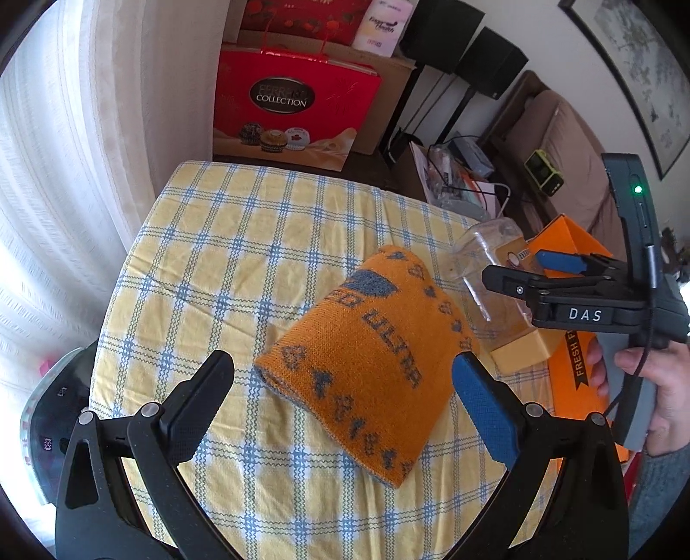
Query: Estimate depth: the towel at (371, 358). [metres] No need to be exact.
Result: Around 0.13 metres.
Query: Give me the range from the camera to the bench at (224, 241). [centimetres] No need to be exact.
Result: Around 18 centimetres.
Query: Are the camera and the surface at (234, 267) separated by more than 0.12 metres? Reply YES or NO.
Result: YES.
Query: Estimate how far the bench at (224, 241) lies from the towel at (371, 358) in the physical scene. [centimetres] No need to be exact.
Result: Around 13 centimetres.
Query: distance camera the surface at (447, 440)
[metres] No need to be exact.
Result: Around 0.16 metres.
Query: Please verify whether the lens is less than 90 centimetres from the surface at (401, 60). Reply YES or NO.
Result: YES.
